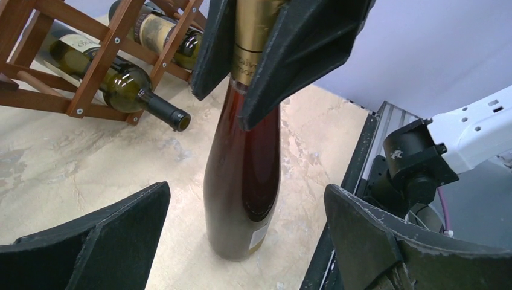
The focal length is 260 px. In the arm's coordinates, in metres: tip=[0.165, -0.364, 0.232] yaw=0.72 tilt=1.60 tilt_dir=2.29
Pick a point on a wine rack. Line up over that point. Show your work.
Wine rack: at (45, 99)
Spot straight below the gripper: below the image
Error right in the image ≈ -0.232 m
Error up in the image ≈ 0.163 m
Image right, in the arm's axes = (cos(yaw), sin(yaw)) = (cos(0.72), sin(0.72)) = (0.752, 0.659)
Image up, in the arm's axes = (-sin(yaw), cos(yaw)) = (-0.659, 0.752)
Move = error right · image right + error up · image up = -0.232 · (0.752, 0.659) + 0.163 · (-0.659, 0.752) = (-0.282, -0.030) m
Goal = tip + move = (0.165, -0.364) + (-0.282, -0.030) = (-0.117, -0.394) m
Distance to move = √((-0.282)² + (-0.030)²) = 0.284 m
Lined up before the move (within 0.02 m)? 0.284 ≥ 0.02, so no
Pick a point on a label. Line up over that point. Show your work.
Label: at (258, 235)
Spot straight below the gripper: below the image
Error right in the image ≈ 0.028 m
Error up in the image ≈ 0.038 m
Image right, in the arm's axes = (cos(yaw), sin(yaw)) = (cos(0.72), sin(0.72)) = (0.752, 0.659)
Image up, in the arm's axes = (-sin(yaw), cos(yaw)) = (-0.659, 0.752)
Move = error right · image right + error up · image up = 0.028 · (0.752, 0.659) + 0.038 · (-0.659, 0.752) = (-0.004, 0.047) m
Goal = tip + move = (0.165, -0.364) + (-0.004, 0.047) = (0.161, -0.317) m
Distance to move = √((-0.004)² + 0.047²) = 0.047 m
Lined up before the move (within 0.02 m)? 0.047 ≥ 0.02, so no
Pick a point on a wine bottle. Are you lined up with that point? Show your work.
Wine bottle: at (150, 32)
Spot straight below the gripper: below the image
Error right in the image ≈ -0.177 m
Error up in the image ≈ 0.391 m
Image right, in the arm's axes = (cos(yaw), sin(yaw)) = (cos(0.72), sin(0.72)) = (0.752, 0.659)
Image up, in the arm's axes = (-sin(yaw), cos(yaw)) = (-0.659, 0.752)
Move = error right · image right + error up · image up = -0.177 · (0.752, 0.659) + 0.391 · (-0.659, 0.752) = (-0.391, 0.177) m
Goal = tip + move = (0.165, -0.364) + (-0.391, 0.177) = (-0.226, -0.187) m
Distance to move = √((-0.391)² + 0.177²) = 0.429 m
Lined up (within 0.02 m)? 0.429 ≥ 0.02, so no
